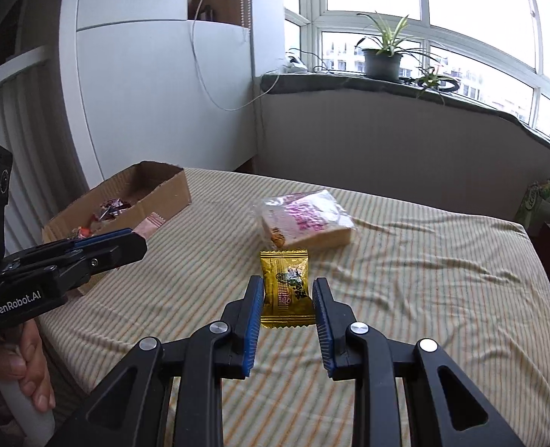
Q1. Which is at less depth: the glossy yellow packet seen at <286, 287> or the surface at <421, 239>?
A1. the glossy yellow packet seen at <286, 287>

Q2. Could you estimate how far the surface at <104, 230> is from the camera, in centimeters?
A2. 24.1 centimeters

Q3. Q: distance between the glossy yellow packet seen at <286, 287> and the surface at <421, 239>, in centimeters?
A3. 26.2 centimeters

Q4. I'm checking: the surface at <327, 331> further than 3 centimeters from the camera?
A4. yes

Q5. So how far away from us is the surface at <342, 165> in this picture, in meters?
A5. 0.780 meters

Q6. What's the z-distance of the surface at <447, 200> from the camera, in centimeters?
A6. 65.4 centimeters

